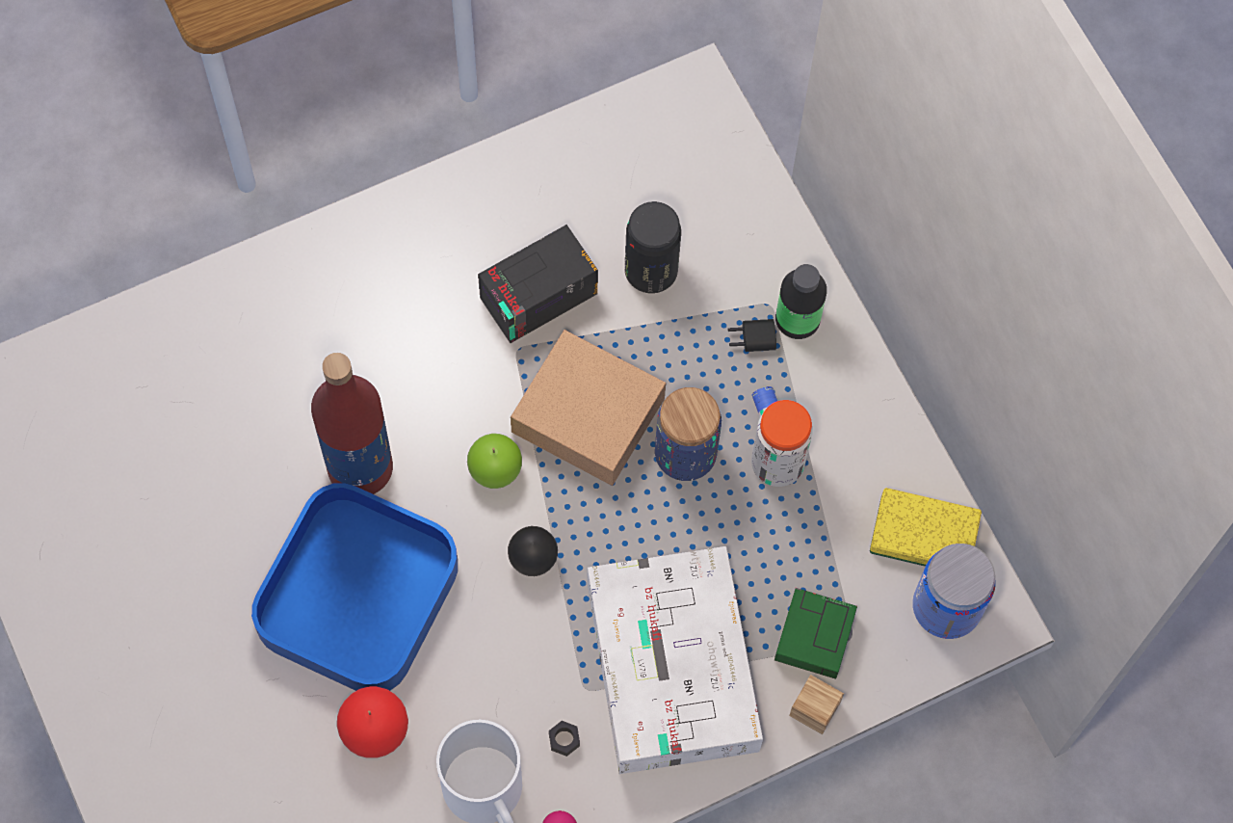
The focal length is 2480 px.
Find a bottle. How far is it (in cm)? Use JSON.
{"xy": [800, 303], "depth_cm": 282.8}
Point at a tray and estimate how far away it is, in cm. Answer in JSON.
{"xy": [355, 588], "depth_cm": 278.9}
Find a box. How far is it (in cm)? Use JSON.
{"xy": [815, 633], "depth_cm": 274.9}
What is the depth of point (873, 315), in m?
3.48
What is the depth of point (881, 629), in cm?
278.3
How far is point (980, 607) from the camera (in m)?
2.69
